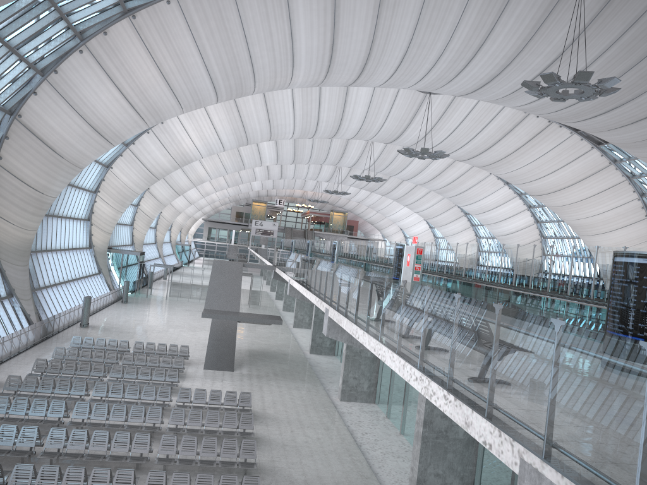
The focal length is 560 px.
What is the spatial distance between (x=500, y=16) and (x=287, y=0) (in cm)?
1019

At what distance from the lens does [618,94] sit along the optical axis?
3120 cm

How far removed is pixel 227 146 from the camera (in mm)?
48380

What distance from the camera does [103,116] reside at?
27.4 m

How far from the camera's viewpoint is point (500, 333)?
16.6 ft

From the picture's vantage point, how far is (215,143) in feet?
153

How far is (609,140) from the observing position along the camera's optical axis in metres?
38.4

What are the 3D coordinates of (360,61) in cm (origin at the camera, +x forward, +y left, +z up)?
(2980, -197, 963)

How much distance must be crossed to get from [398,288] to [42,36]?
781 inches

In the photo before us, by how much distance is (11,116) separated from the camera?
24610mm

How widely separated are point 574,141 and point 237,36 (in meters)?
31.9

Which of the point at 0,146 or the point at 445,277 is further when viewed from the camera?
the point at 0,146

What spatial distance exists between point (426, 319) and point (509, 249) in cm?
1203

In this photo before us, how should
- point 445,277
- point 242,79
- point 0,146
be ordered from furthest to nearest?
point 242,79 > point 0,146 > point 445,277

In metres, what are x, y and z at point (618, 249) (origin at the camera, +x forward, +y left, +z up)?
(12.91, -6.79, -0.15)

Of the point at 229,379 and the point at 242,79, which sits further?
the point at 242,79

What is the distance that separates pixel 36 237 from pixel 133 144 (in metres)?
11.6

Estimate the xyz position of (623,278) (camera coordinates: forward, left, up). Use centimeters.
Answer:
(854, -458, -54)

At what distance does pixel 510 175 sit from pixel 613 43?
25933 mm

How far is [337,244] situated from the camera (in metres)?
33.8

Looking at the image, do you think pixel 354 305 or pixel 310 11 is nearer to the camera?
pixel 354 305

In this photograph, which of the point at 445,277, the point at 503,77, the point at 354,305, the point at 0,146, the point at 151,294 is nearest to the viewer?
the point at 354,305

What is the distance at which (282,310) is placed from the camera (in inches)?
2134
